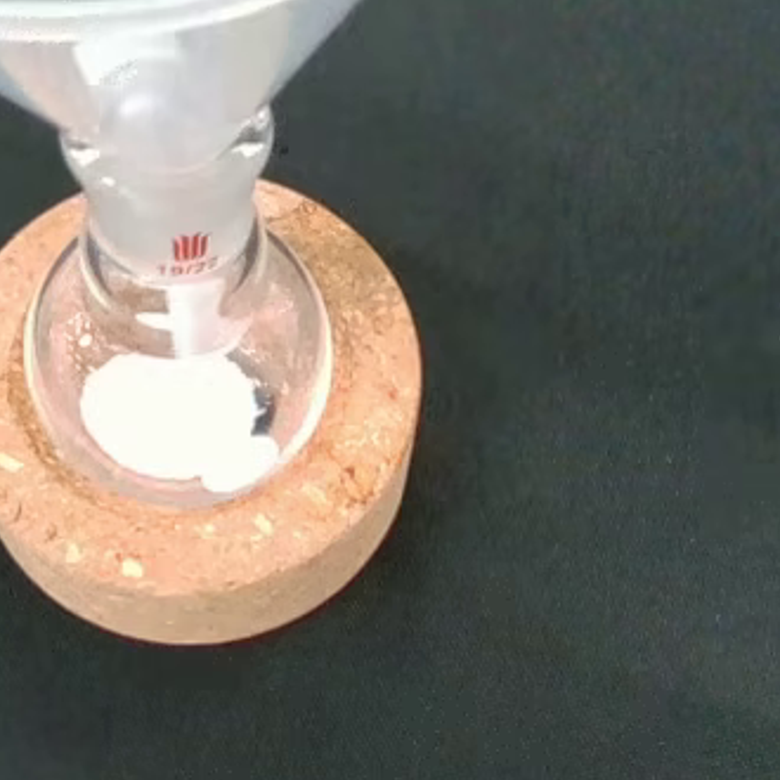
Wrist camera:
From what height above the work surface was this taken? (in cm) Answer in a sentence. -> The camera is 23.8 cm above the work surface.
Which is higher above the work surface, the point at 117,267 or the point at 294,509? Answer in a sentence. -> Of the point at 117,267 and the point at 294,509, the point at 117,267 is higher.
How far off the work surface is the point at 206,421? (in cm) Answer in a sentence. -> The point at 206,421 is 3.6 cm above the work surface.
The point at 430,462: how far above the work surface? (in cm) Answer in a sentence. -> Measured up from the work surface, the point at 430,462 is at 0.0 cm.
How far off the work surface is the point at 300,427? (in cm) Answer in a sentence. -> Measured up from the work surface, the point at 300,427 is at 3.1 cm.
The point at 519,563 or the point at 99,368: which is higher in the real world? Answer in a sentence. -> Of the point at 519,563 and the point at 99,368, the point at 99,368 is higher.
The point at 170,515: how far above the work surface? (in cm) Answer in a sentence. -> The point at 170,515 is 2.9 cm above the work surface.
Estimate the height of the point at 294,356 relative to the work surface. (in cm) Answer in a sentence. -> Measured up from the work surface, the point at 294,356 is at 3.6 cm.
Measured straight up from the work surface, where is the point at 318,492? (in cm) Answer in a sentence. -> Relative to the work surface, the height of the point at 318,492 is 2.9 cm.
